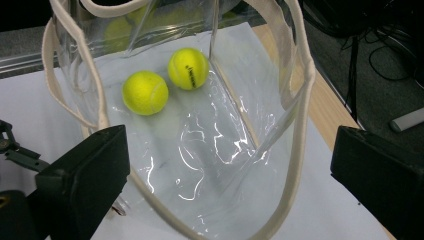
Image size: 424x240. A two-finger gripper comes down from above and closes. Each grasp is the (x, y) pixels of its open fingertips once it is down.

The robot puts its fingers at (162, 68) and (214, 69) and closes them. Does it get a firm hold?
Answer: Yes

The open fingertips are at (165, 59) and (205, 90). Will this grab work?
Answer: Yes

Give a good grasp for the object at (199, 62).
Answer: [[162, 70], [215, 73]]

